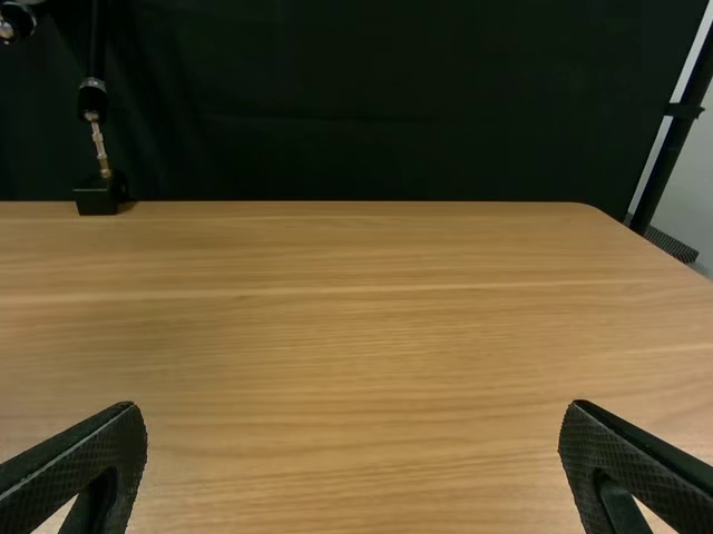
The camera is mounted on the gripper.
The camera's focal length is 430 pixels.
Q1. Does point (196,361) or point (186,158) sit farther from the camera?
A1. point (186,158)

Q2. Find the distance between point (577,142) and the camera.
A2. 73.5 cm

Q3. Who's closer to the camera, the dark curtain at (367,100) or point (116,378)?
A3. point (116,378)

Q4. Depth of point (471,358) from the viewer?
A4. 34.8 cm

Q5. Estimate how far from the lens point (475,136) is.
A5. 71.1 cm

